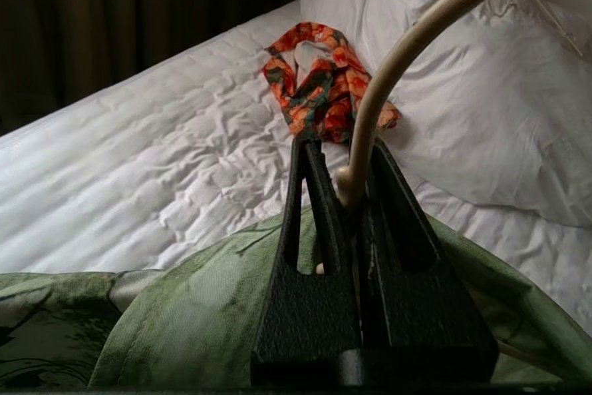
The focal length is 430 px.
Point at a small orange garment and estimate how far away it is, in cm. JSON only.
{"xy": [320, 104], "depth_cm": 96.7}
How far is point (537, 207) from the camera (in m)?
0.948
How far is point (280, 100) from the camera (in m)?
1.058
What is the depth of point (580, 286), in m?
0.864
